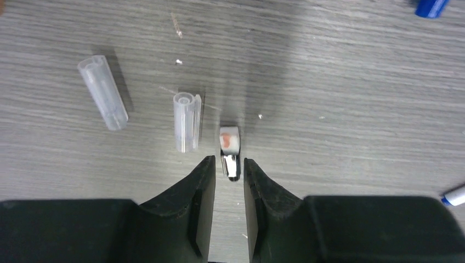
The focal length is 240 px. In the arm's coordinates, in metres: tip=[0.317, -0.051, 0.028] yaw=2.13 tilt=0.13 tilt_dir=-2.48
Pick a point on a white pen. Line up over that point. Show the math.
White pen: at (451, 198)
Going straight down, the gripper lands at: (228, 157)
Offset right in the image: about 0.183 m
Offset up in the image: about -0.059 m
Image right, in the arm's axes = (cos(yaw), sin(yaw)) = (cos(2.13), sin(2.13)) = (-0.531, 0.848)
Image up, in the arm's axes = (-sin(yaw), cos(yaw)) = (-0.848, -0.531)
Move = offset right * image right + offset up * image up = 0.183 * (-0.531, 0.848) + (-0.059) * (-0.848, -0.531) = (-0.047, 0.187) m
Target = tip + move = (0.317, -0.051) + (-0.047, 0.187) = (0.270, 0.136) m
Length of the move = sqrt((-0.047)^2 + 0.187^2) = 0.193 m
Lined up already (within 0.02 m)? 0.193 >= 0.02, so no
